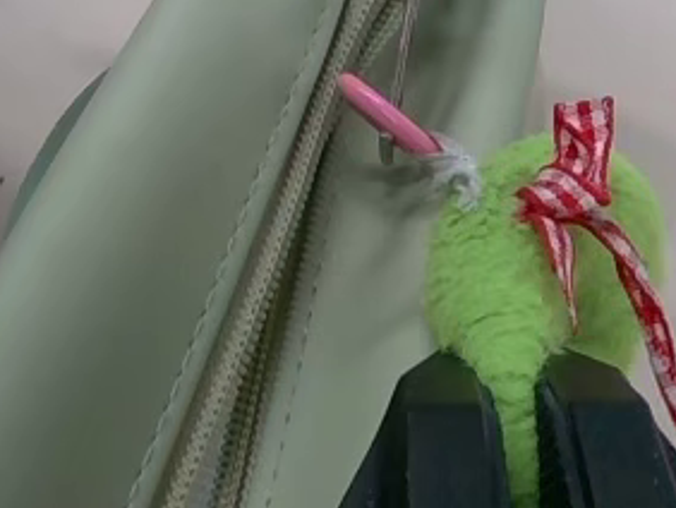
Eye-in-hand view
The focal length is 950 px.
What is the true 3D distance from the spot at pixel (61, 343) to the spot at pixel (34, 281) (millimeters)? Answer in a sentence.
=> The real-world distance between the spot at pixel (61, 343) and the spot at pixel (34, 281) is approximately 7 mm.
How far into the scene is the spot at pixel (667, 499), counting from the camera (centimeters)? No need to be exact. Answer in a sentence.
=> The z-distance from the camera to the spot at pixel (667, 499) is 7 cm.
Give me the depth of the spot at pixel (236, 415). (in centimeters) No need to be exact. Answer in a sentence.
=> Along the camera's viewing axis, the spot at pixel (236, 415) is 11 cm out.
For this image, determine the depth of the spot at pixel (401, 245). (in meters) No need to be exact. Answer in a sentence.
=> The spot at pixel (401, 245) lies at roughly 0.12 m from the camera.
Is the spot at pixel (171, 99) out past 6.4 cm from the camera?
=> Yes.
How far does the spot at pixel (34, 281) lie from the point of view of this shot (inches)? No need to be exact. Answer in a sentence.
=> The range from the camera to the spot at pixel (34, 281) is 4 in.
